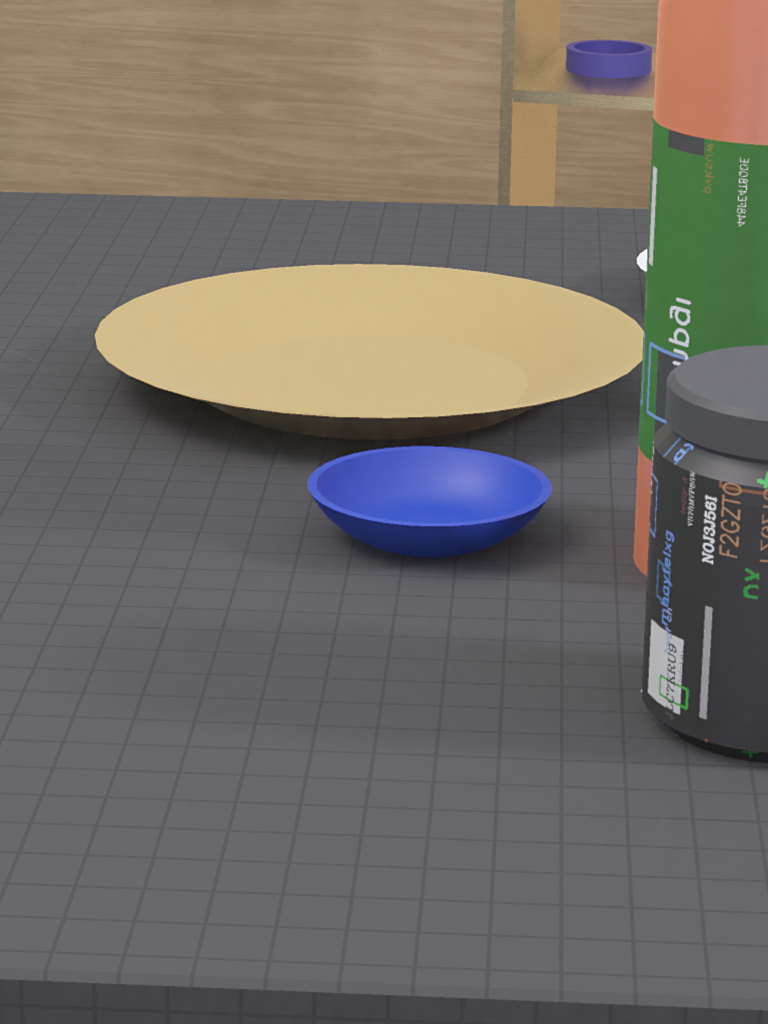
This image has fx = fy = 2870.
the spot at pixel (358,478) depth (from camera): 1000 millimetres
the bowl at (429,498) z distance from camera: 1004 millimetres
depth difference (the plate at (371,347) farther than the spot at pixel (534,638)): 288 millimetres
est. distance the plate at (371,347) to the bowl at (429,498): 192 millimetres
